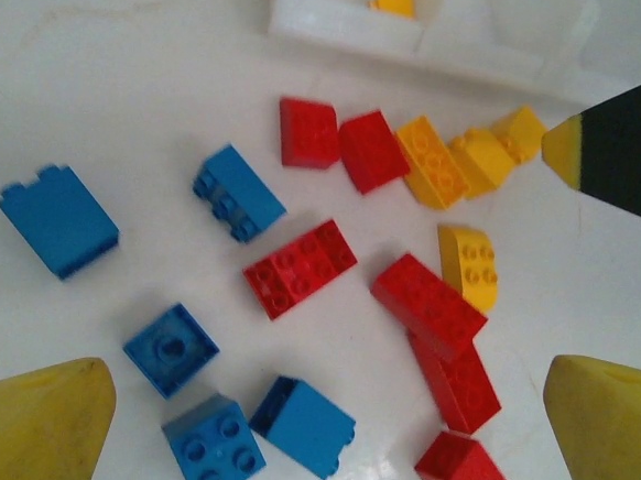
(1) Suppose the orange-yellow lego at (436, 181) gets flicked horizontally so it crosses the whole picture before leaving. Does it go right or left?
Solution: left
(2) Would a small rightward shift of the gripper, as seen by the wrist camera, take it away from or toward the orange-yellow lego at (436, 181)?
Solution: toward
